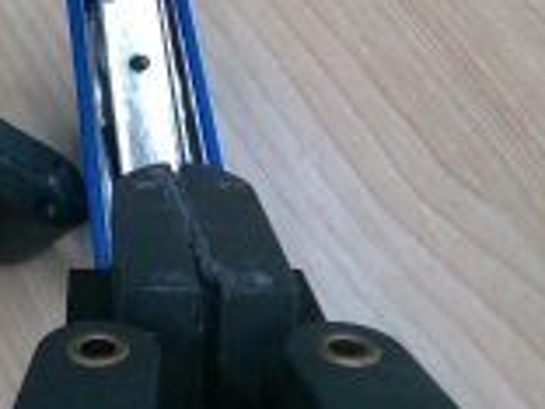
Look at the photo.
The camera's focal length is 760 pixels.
Along the viewing direction, how far away is the surface at (40, 326), in cm? -> 15.4 cm
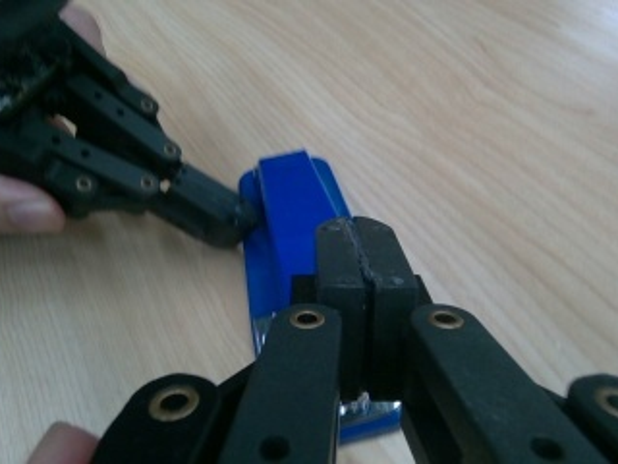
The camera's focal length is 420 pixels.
Along the viewing direction, how far away is the surface at (464, 362), in cm? -> 6.0 cm
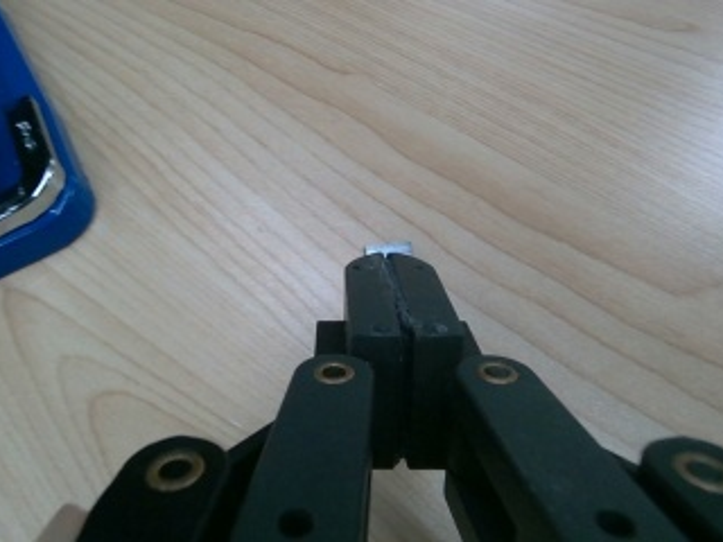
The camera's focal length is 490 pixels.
Along the viewing direction, how far away is the surface at (590, 143), in cm? -> 15.7 cm
